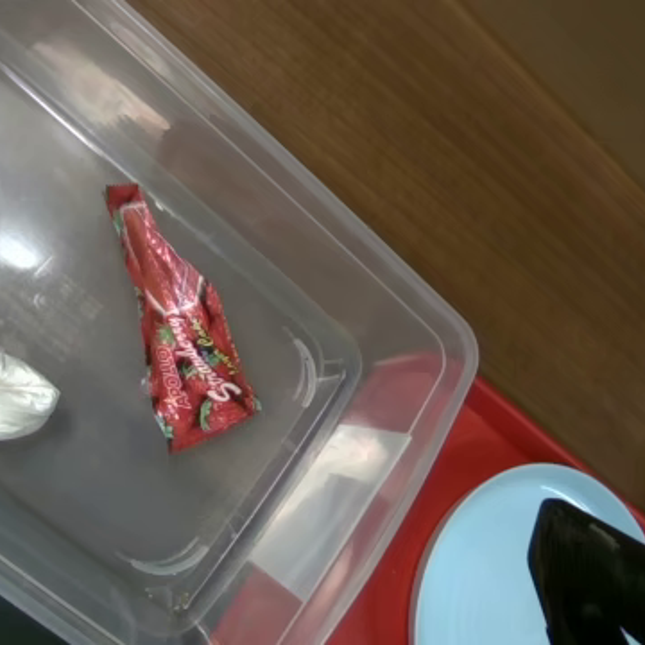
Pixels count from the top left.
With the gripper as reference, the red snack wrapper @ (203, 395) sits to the left.
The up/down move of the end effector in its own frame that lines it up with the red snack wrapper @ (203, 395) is 9.0 centimetres down.
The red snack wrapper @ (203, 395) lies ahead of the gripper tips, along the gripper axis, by 18.0 centimetres.
